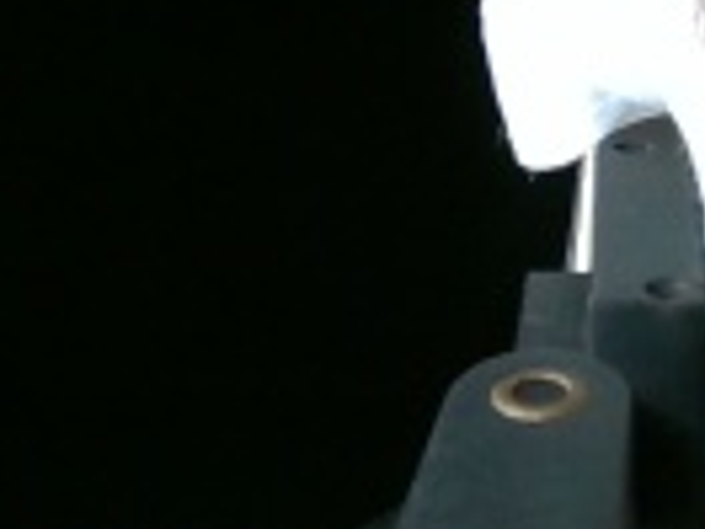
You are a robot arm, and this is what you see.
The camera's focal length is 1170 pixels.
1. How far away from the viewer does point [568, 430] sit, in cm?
roughly 7.2cm
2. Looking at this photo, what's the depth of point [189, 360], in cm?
roughly 97.0cm
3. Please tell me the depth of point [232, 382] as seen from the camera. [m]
roughly 0.982m
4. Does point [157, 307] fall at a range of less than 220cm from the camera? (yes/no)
yes
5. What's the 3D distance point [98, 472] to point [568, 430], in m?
roughly 0.922m
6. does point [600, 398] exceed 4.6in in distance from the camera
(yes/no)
no
